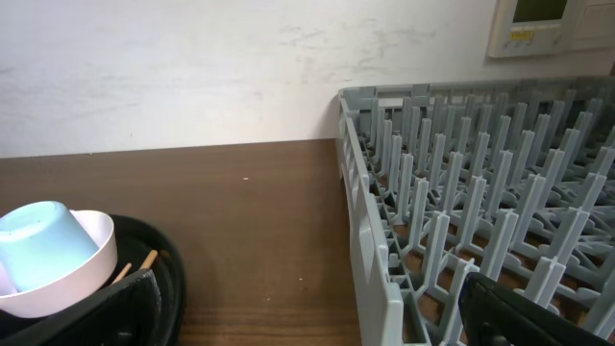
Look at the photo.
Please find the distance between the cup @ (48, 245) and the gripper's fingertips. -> 30.4 cm.
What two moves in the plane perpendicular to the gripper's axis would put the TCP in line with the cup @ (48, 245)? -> Left: 23.7 cm, then down: 10.9 cm.
